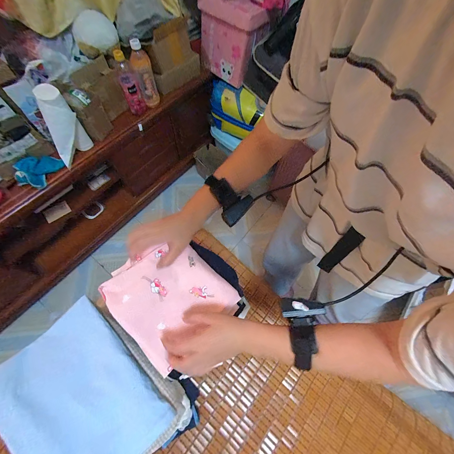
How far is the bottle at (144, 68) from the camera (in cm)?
81.9
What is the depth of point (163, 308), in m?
0.420
